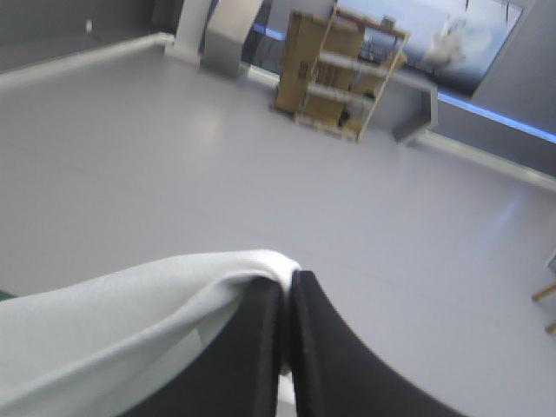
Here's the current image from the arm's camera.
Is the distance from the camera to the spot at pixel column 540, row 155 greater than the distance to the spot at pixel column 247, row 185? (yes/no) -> yes
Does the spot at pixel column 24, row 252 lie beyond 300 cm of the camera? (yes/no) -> no
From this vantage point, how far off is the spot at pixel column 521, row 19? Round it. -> Approximately 476 cm.
